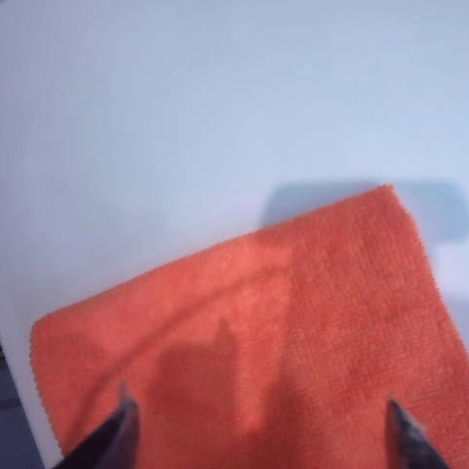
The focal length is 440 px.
Depth-wise, along the approach, the cloth seen at x=277, y=323 lies in front of the fingers by 66 millimeters.
